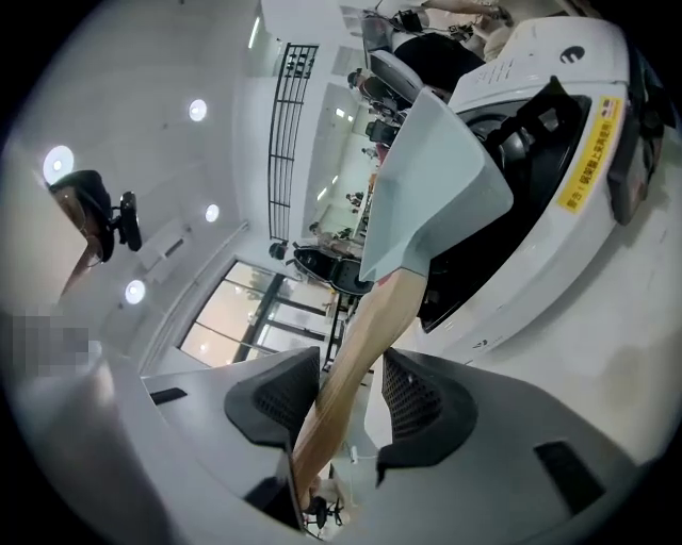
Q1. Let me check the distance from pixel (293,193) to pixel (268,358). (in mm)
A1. 5142 mm

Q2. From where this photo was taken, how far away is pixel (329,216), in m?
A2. 5.842 m

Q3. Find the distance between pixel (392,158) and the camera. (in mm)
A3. 206 mm

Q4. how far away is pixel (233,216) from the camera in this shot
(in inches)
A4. 191.9 in

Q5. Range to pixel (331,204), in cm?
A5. 613.7 cm

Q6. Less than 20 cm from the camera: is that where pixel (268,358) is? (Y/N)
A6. Y

